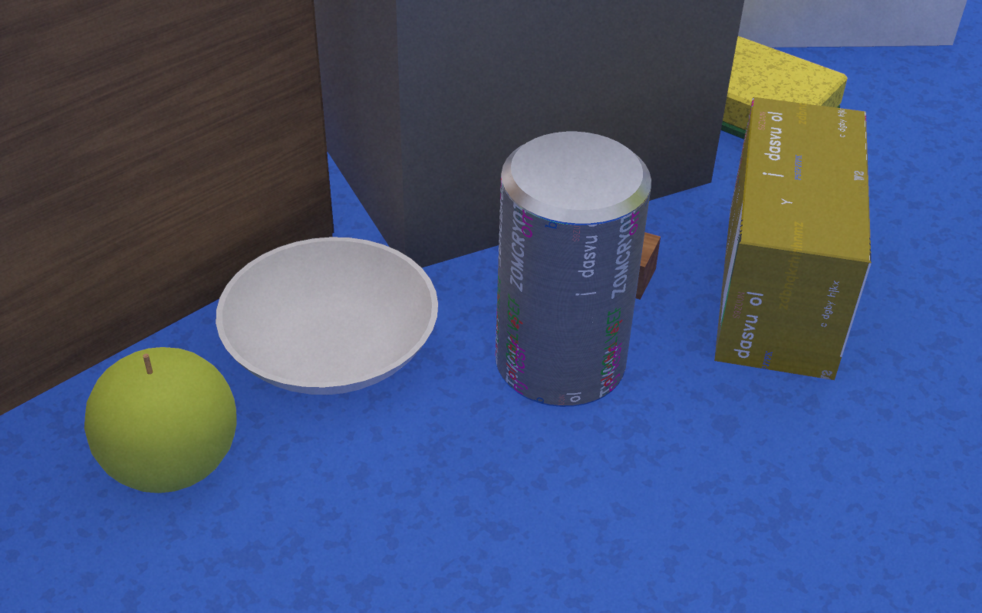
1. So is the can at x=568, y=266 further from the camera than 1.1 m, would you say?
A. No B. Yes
A
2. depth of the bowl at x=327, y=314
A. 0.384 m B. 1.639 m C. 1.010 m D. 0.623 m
D
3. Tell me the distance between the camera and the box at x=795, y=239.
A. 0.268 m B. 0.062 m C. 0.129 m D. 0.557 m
D
